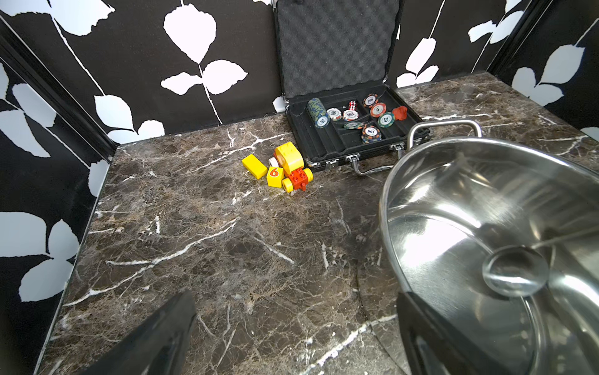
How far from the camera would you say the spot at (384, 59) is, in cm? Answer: 55 centimeters.
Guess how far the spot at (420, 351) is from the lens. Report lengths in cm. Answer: 8 centimeters.
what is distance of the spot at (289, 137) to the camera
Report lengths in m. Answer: 0.53 meters.
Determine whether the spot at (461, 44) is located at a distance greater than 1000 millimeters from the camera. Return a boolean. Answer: False
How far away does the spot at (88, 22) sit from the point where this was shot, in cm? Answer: 38 centimeters.
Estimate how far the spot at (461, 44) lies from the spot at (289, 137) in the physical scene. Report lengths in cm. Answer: 59 centimeters.
